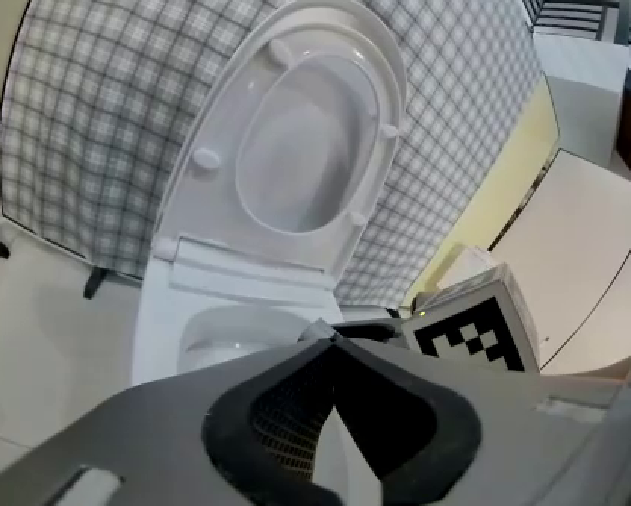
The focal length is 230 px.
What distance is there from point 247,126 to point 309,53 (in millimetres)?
149

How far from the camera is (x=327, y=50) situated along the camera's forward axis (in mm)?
274

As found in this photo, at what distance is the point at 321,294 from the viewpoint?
19.14 inches

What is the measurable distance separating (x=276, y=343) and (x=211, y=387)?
0.416 metres

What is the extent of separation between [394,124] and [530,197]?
5.925 feet

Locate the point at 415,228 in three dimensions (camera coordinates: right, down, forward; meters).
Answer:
(0.470, -0.110, 1.016)

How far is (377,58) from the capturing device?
30.6cm

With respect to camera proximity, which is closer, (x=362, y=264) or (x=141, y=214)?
(x=141, y=214)

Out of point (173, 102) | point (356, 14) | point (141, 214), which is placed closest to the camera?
point (356, 14)

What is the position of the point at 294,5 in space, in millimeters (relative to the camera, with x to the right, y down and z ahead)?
(-40, -394, 242)

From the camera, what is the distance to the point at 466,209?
1090 mm

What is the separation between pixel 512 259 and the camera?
141.1 cm

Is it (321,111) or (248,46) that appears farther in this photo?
(321,111)

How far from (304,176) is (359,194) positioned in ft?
0.375

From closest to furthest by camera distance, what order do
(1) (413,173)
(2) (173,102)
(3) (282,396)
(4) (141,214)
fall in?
(3) (282,396) → (2) (173,102) → (4) (141,214) → (1) (413,173)

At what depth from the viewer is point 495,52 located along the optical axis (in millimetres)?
560

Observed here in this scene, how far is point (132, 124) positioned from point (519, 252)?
7.307ft

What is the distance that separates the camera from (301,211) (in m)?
0.466

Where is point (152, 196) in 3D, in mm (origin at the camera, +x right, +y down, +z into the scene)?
(-456, -144, 549)

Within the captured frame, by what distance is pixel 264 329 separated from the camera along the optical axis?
1.421ft

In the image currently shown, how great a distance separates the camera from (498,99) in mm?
712

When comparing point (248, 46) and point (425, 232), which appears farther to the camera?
point (425, 232)

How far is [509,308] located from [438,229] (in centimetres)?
113.9
